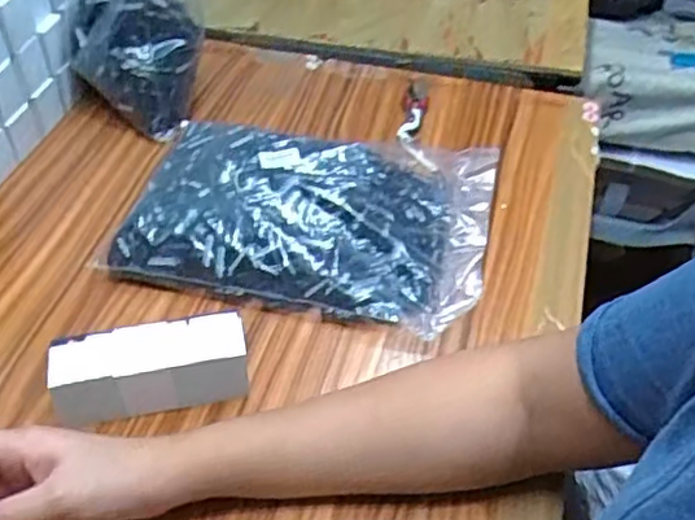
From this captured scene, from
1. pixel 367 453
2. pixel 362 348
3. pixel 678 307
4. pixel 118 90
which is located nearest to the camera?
pixel 678 307

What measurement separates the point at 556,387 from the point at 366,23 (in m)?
0.558

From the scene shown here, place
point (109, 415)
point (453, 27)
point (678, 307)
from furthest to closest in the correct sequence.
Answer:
point (453, 27) → point (109, 415) → point (678, 307)

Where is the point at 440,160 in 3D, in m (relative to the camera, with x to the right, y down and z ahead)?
(0.079, -0.086, 0.646)

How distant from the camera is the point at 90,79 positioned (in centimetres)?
70.2

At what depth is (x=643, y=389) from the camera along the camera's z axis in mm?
349

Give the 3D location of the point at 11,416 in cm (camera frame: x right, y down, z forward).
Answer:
(-22.7, 10.6, 50.6)

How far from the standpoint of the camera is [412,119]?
72.5 cm

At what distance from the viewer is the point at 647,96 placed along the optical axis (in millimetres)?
1072

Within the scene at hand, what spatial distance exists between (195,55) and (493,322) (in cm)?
38.5

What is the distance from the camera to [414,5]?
2.901 feet

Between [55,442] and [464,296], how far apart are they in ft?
0.961

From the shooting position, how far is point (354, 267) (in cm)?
56.0

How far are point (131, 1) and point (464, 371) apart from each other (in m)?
0.463

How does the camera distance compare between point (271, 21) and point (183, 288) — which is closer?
point (183, 288)

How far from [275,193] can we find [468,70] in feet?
1.021

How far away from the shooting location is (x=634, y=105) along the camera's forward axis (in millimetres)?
1077

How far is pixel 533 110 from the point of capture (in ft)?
2.471

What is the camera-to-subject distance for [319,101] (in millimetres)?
768

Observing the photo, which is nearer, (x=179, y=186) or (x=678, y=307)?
(x=678, y=307)

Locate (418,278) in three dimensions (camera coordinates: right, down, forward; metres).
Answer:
(0.052, 0.013, 0.555)

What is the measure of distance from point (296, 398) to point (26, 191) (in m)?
0.327

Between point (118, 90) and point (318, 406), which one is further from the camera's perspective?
point (118, 90)
